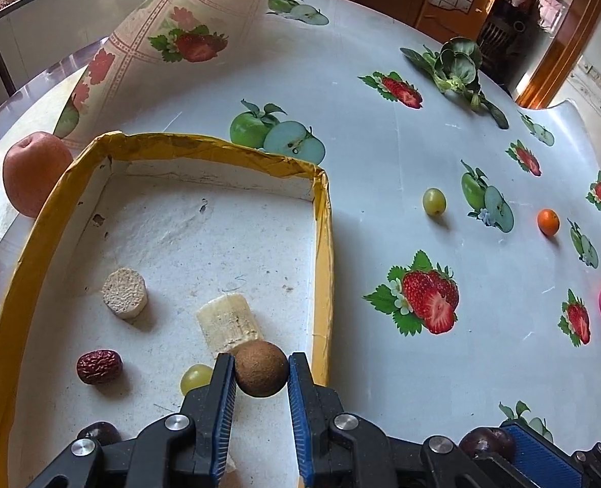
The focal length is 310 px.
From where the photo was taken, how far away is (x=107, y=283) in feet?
0.56

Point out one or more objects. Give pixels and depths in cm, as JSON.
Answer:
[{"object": "tray", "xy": [323, 253], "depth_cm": 20.2}, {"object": "brown round fruit", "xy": [262, 369], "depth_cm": 10.5}]

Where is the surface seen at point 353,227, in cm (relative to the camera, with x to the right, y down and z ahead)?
(4.4, -1.4, 26.0)

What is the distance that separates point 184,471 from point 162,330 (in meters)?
0.14

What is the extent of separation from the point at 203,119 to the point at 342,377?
258 mm

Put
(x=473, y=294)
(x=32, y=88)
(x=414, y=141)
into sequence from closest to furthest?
(x=473, y=294) → (x=414, y=141) → (x=32, y=88)

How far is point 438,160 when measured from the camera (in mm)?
322

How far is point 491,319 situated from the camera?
9.62 inches

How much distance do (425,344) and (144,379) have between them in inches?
7.90

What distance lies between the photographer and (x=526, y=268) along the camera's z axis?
0.958 ft

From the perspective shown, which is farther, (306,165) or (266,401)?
(306,165)

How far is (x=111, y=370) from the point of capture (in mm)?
146

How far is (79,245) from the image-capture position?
0.19 meters

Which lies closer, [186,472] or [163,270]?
[186,472]

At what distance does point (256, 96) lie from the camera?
0.30 metres

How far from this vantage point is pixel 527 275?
287mm

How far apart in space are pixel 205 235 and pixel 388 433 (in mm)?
192

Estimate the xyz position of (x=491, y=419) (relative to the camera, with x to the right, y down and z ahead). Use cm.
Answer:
(16.2, 13.3, 19.0)
